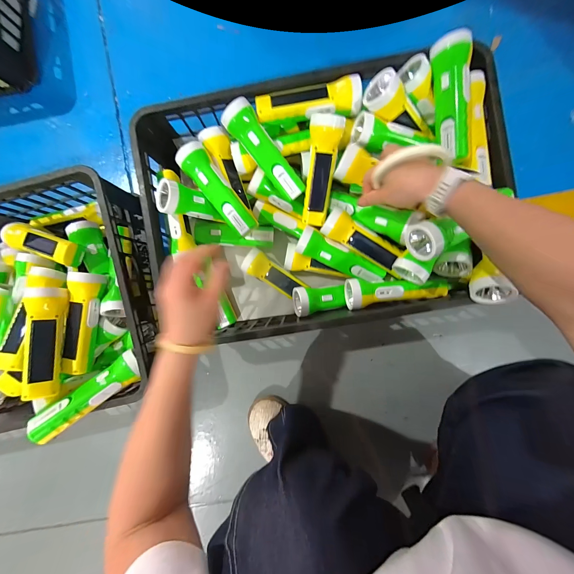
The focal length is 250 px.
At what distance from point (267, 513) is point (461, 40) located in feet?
2.007

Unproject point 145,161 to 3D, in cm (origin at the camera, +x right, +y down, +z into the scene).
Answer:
(-23.9, -21.2, 42.6)

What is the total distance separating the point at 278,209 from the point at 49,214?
46.5 cm

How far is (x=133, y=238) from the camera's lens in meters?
0.487

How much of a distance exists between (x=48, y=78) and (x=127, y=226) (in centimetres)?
42.4

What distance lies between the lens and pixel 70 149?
0.572 metres

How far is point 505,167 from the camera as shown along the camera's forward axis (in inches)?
15.35

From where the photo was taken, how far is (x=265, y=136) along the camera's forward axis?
1.340 ft

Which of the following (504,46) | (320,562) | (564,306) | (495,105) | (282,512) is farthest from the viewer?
(504,46)

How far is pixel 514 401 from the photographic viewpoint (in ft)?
0.802

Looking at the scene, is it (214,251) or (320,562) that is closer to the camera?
(320,562)

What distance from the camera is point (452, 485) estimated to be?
0.297 metres

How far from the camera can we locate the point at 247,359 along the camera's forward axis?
1.806 feet

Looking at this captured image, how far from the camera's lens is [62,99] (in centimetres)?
56.3

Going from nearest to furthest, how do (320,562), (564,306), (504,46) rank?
(320,562) < (564,306) < (504,46)

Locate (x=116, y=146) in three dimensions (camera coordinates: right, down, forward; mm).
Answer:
(-382, -314, 567)

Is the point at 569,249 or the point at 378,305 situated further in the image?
the point at 378,305

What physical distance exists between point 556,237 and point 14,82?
0.997m

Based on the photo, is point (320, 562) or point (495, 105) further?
point (495, 105)

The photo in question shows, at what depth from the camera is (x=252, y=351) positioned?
550mm

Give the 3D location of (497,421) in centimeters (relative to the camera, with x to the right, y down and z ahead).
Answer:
(21.1, 13.5, 25.3)

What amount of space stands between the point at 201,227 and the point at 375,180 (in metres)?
0.320

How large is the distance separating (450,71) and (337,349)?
0.497 meters
